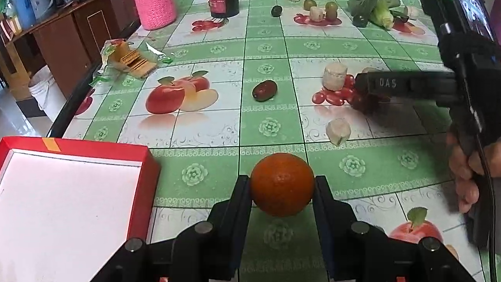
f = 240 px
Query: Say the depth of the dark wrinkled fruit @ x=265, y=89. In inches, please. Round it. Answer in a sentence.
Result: Its depth is about 10 inches.
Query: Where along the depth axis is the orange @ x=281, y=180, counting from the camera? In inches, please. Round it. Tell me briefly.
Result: Roughly 4 inches from the viewpoint.
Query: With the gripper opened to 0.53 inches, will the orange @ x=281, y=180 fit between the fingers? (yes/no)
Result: No.
